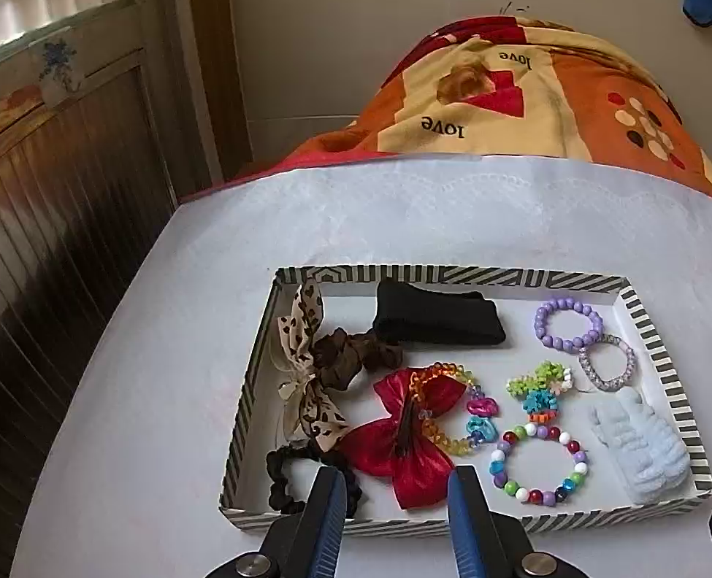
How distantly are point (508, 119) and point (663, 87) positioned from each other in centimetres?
40.7

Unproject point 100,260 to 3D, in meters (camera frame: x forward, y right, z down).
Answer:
(0.529, -0.339, -0.050)

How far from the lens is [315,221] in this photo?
0.473 meters

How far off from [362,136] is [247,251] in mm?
211

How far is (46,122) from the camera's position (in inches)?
15.53

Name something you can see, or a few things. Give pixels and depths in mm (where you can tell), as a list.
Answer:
- white table (120, 444): 307 mm
- amber bead bracelet (448, 414)
- striped tray (654, 344): 315 mm
- multicoloured bead bracelet (537, 464)

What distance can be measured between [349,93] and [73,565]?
79.7 cm

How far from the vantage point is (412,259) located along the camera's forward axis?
435 mm

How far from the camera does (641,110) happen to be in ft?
1.798

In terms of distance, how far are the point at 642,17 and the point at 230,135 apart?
77.3cm

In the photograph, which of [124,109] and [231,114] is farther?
[231,114]

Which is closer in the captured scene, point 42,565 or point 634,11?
point 42,565

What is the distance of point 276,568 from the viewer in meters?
0.072

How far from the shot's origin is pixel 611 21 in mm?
577

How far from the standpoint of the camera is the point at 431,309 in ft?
1.157

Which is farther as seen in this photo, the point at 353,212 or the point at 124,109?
the point at 124,109

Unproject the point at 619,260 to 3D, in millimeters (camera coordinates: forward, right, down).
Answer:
(422, 278, -40)

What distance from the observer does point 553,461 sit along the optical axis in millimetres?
276
